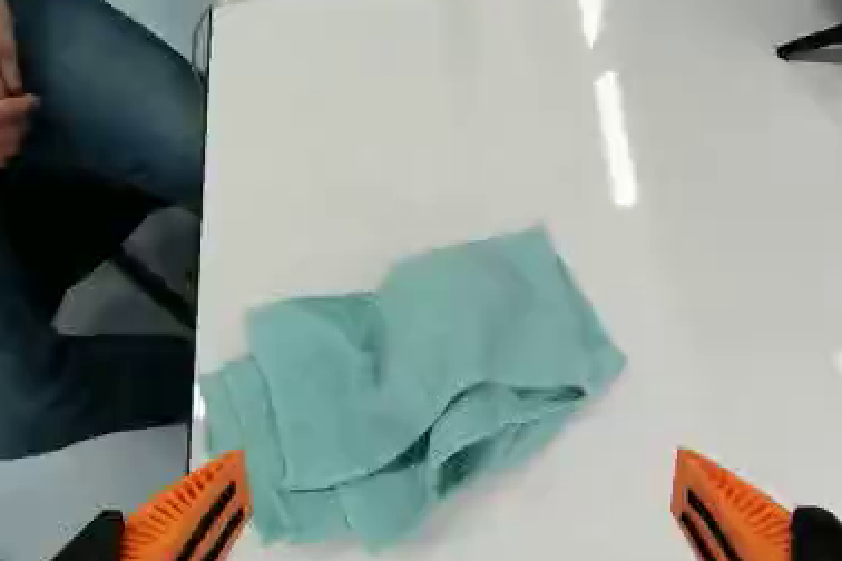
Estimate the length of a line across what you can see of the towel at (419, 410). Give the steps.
True span ≈ 13.4 cm
Edges: (346, 294), (465, 482)
Span in the image = √((465 - 346)² + (482 - 294)²) = 222 px
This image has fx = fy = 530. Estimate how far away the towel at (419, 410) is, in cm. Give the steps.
Depth = focal length × true span / span in the image = 530 × 13.4 / 222 = 32.0 cm
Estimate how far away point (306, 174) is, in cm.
37.4
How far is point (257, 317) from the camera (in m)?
0.316
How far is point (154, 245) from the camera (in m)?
1.212
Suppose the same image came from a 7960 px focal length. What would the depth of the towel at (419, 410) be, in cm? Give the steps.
Depth = focal length × true span / span in the image = 7960 × 13.4 / 222 = 480.5 cm
